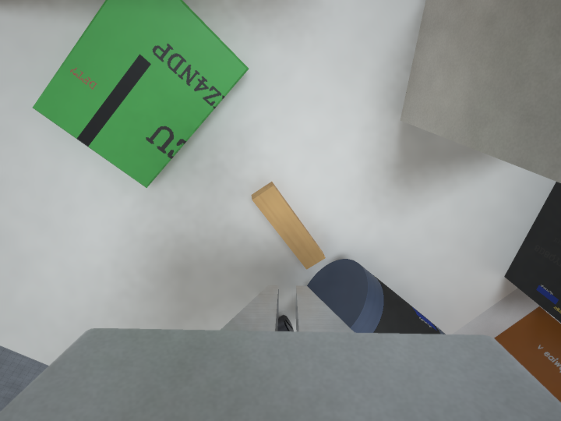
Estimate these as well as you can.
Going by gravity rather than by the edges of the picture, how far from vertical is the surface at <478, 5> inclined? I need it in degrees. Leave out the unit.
0

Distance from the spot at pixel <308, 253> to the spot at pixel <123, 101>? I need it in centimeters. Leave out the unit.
13.1

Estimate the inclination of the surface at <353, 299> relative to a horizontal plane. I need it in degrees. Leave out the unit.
90

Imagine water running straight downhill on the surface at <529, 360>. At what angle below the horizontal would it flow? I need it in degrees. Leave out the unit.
90

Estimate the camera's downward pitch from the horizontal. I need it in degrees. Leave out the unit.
63

